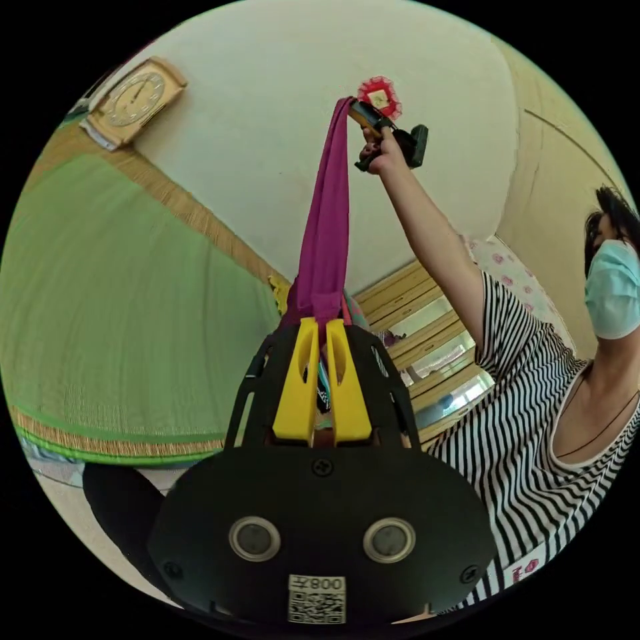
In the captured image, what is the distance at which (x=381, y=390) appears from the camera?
7.7cm

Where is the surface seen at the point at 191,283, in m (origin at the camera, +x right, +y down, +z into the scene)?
(-0.450, -0.145, 0.543)

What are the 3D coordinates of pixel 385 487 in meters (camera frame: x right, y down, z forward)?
(0.018, 0.047, 0.041)

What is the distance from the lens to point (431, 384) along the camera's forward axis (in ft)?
5.025

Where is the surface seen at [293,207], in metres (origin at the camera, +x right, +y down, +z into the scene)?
(-0.184, -0.744, 1.047)

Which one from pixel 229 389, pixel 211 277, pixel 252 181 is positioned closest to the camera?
pixel 229 389

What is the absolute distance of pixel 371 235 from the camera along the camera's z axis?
147.8 cm

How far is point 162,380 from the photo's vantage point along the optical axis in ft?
1.048

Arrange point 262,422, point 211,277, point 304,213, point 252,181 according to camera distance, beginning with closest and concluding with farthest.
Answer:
point 262,422 < point 211,277 < point 252,181 < point 304,213

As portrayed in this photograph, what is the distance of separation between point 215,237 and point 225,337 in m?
0.582

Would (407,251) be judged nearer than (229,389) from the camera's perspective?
No

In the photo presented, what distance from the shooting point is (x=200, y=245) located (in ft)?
2.194

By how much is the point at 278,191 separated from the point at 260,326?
0.797 m

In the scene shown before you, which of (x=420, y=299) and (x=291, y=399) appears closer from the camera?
(x=291, y=399)

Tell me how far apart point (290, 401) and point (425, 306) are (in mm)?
1998

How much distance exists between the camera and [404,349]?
1.742m

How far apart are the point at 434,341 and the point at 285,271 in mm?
1513

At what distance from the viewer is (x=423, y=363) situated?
169.3cm

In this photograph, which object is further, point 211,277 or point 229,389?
point 211,277

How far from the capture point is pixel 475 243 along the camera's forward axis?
1632 millimetres

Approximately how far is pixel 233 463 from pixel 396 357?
1883 millimetres

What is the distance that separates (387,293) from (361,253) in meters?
0.582

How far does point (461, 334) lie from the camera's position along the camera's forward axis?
157.1 cm
